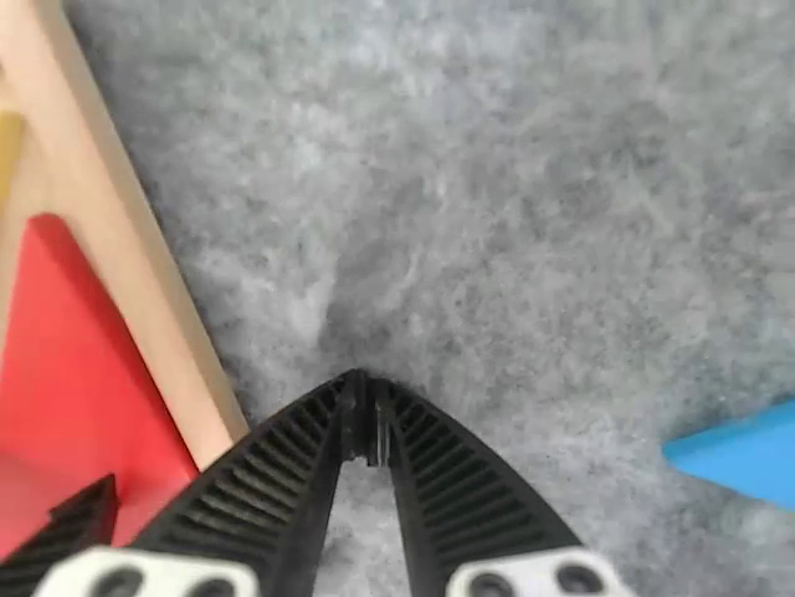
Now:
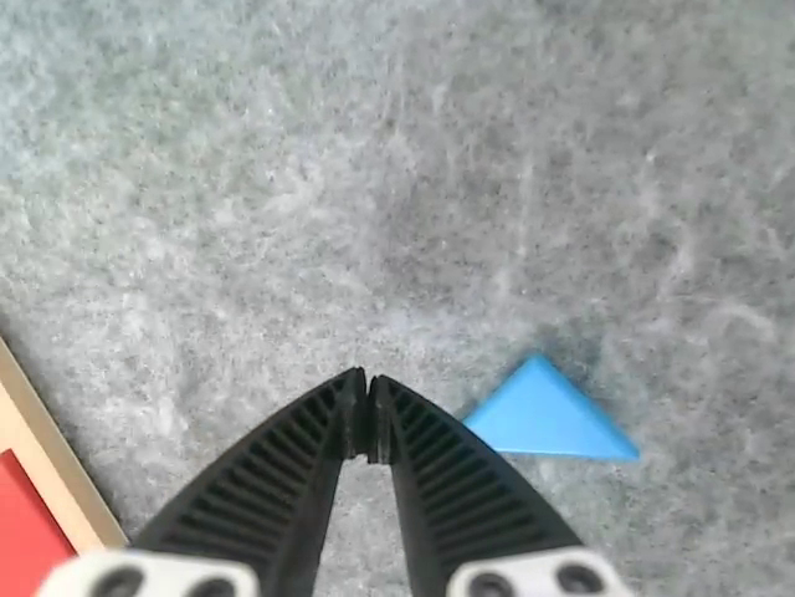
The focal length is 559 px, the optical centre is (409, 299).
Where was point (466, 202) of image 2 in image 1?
out of view
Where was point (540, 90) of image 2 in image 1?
out of view
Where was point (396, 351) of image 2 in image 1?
[651, 321]
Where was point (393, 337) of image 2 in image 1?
[656, 302]
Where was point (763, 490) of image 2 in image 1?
out of view
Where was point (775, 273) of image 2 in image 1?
out of view
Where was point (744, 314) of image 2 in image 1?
out of view
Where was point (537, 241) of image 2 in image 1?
out of view
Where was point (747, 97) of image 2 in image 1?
out of view
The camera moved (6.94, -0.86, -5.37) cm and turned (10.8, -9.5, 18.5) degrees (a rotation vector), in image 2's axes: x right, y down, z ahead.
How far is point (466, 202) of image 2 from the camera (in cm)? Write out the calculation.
Match in image 1: out of view, so can't triangulate
Estimated depth ≈ 14.2 cm
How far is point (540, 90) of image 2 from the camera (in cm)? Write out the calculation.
Match in image 1: out of view, so can't triangulate
Estimated depth ≈ 13.6 cm
